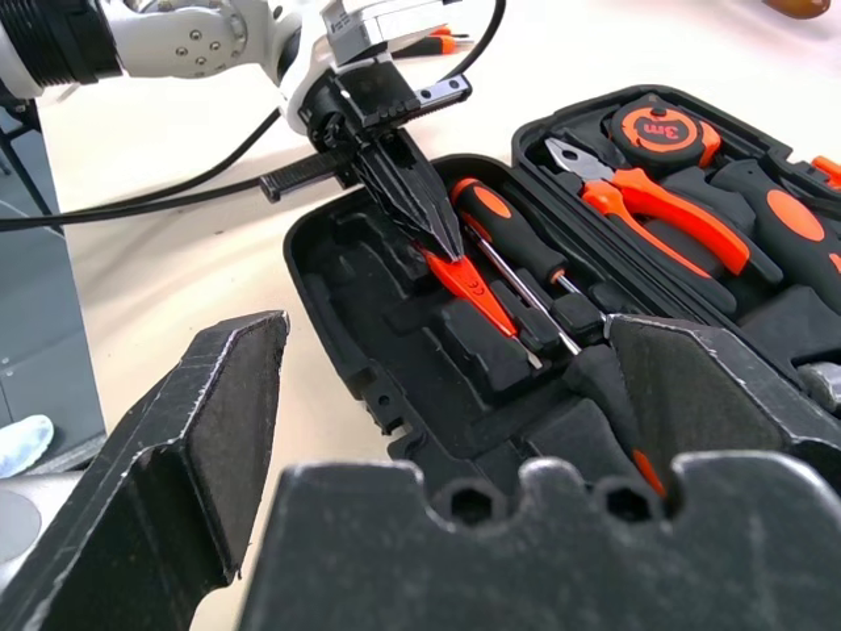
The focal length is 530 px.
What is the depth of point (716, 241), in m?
0.268
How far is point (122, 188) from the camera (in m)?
0.344
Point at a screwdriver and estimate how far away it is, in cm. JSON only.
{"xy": [456, 275], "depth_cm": 26.3}
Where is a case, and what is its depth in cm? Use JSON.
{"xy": [444, 384], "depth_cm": 23.8}
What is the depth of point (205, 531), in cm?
6.4
